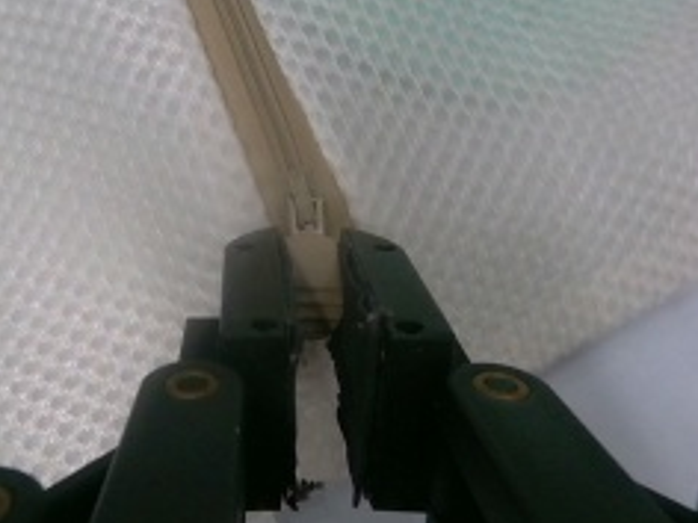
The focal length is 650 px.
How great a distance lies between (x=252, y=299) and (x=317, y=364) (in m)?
0.028

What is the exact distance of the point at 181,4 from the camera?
0.458ft

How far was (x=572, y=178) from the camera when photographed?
14.7cm

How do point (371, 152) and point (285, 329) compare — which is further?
point (371, 152)

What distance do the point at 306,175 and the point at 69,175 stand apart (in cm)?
5.4

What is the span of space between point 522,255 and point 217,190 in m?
0.066

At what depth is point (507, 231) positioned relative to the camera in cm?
14.3

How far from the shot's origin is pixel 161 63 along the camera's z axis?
136mm

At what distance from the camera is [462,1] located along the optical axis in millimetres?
152

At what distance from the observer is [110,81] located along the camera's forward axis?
13.5cm

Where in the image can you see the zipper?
(241, 66)

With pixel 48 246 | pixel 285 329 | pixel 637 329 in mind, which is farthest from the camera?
pixel 637 329

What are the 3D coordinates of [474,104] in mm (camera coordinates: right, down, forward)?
(27, -34, 147)

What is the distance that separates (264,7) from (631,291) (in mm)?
100

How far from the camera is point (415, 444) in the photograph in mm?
79

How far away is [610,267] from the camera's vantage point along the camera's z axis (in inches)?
5.71

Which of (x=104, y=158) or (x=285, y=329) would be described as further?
(x=104, y=158)

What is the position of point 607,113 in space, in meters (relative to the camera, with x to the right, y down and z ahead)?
(0.056, -0.033, 0.152)
